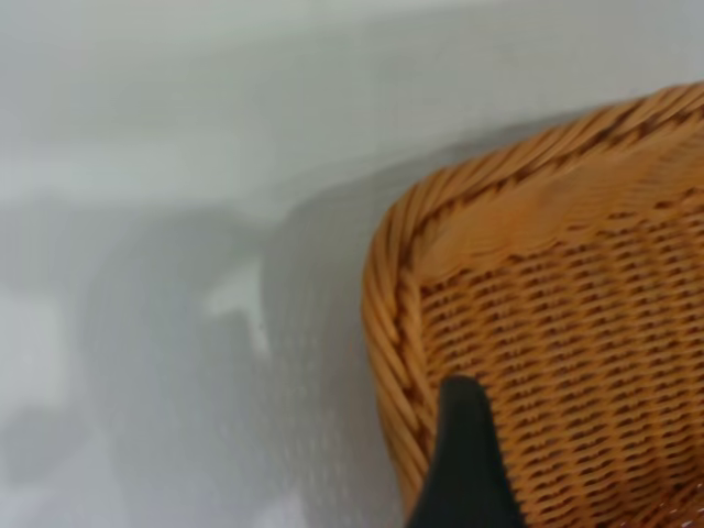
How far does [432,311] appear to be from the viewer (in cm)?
26.4

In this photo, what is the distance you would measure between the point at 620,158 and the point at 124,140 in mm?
168

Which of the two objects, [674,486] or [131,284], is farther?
[674,486]

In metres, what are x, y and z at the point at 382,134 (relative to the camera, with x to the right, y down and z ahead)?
(0.009, -0.056, 0.276)

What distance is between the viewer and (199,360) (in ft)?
0.819

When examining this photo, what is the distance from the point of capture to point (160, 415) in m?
0.245

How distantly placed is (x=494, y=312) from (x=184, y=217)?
5.03 inches

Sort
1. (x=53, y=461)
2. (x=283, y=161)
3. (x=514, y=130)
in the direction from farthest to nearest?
1. (x=514, y=130)
2. (x=283, y=161)
3. (x=53, y=461)

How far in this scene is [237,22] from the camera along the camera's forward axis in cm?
25.6

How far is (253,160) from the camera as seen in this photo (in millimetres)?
258

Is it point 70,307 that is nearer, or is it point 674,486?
point 70,307

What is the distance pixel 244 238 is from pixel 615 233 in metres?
0.158

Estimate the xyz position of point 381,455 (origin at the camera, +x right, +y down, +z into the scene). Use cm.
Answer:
(0.9, 7.4, 27.2)

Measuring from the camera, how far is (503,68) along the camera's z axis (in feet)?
0.969

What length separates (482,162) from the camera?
186 mm

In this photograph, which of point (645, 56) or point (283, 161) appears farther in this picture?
point (645, 56)

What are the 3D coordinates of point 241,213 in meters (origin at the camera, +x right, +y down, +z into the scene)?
(-0.045, -0.022, 0.256)

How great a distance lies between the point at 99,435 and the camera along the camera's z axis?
23.8 centimetres

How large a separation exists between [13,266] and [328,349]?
11.5 cm

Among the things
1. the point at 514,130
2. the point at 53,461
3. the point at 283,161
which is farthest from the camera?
the point at 514,130

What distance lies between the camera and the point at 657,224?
29.8 cm

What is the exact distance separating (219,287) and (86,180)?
0.194 feet

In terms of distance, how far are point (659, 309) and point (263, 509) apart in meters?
0.187
